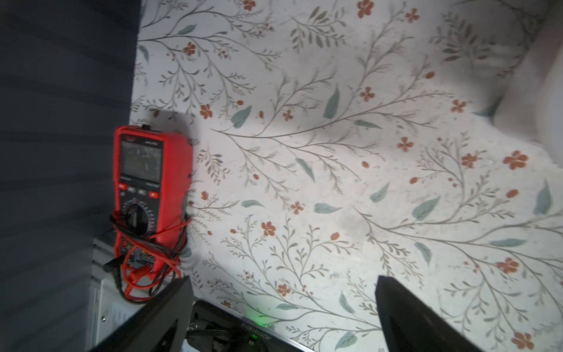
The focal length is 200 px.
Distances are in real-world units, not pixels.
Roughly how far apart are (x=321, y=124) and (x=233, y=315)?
27.1 centimetres

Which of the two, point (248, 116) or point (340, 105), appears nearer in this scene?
point (340, 105)

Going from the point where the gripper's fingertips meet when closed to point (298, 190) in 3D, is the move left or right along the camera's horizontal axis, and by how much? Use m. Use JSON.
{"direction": "right", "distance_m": 0.021}

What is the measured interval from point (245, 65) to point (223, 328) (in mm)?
330

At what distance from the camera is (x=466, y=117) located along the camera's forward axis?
0.616 feet

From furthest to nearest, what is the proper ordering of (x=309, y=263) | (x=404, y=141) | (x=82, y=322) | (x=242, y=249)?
(x=82, y=322)
(x=242, y=249)
(x=309, y=263)
(x=404, y=141)

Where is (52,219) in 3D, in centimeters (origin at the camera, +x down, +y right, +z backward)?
(5.8, -32.7, -28.2)

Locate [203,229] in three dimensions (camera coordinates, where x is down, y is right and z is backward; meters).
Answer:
(0.071, -0.109, -0.278)

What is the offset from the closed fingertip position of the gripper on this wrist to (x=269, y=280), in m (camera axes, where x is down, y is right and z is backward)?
(0.078, -0.016, -0.164)

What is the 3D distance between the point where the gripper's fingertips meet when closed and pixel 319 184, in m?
0.148

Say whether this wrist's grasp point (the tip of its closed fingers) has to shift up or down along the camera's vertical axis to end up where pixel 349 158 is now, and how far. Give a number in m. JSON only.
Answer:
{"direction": "up", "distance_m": 0.068}

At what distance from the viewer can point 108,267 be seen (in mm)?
231

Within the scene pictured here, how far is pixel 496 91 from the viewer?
0.590ft

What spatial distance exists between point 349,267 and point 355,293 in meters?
0.030

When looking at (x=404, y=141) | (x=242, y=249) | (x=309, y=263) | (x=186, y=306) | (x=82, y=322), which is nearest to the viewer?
(x=186, y=306)

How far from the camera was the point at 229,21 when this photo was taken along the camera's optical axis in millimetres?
237

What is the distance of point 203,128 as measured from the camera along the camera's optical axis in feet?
0.857

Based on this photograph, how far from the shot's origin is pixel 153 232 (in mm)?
235

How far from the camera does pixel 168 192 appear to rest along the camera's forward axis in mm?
230

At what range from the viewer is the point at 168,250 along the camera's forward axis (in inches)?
9.48

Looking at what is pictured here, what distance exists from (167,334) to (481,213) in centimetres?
26.8

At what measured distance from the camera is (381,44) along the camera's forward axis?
0.199 meters

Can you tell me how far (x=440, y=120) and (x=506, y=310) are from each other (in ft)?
0.619

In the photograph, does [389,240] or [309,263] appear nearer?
[389,240]

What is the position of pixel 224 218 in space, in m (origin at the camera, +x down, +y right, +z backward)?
(0.054, -0.077, -0.267)

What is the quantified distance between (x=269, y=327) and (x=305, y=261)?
0.106m
